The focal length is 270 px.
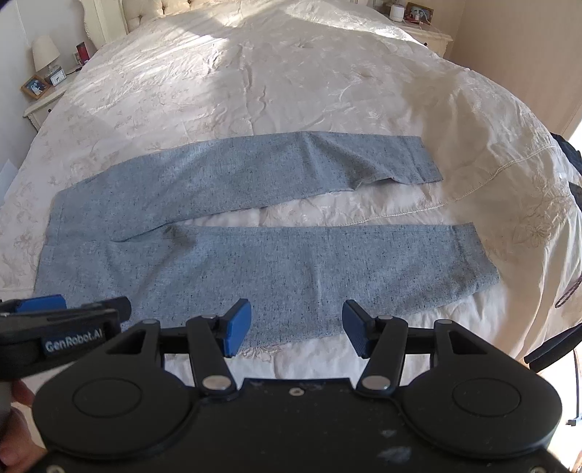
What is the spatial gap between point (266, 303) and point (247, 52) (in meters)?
0.954

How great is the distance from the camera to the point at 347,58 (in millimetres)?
814

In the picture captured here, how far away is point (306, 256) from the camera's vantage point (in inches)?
17.15

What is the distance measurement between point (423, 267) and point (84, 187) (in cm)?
76.0

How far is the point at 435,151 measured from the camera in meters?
0.565

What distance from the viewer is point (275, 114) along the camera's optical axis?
24.39 inches

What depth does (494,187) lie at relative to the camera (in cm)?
45.4

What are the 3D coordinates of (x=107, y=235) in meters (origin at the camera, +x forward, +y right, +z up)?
(0.435, -0.379, 0.005)

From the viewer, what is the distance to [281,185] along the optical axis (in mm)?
506

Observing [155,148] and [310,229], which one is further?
[155,148]

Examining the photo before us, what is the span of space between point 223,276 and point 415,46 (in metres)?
1.216

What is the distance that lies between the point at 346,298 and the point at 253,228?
0.193 m

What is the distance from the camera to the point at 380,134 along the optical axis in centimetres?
60.0

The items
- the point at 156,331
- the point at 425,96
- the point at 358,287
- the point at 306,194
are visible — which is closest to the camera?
the point at 156,331

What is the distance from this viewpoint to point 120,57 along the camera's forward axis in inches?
37.25

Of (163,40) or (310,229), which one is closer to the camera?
(310,229)

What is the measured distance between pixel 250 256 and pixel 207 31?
1.281 metres

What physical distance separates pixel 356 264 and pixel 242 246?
0.626 feet

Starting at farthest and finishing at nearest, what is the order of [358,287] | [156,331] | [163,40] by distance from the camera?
[163,40] > [358,287] > [156,331]

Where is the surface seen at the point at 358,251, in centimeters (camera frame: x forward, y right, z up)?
(44.4, 10.0, -2.4)

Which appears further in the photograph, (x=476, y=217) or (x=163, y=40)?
(x=163, y=40)

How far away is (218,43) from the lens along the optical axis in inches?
36.56

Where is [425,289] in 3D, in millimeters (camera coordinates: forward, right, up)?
(408, 211, -87)
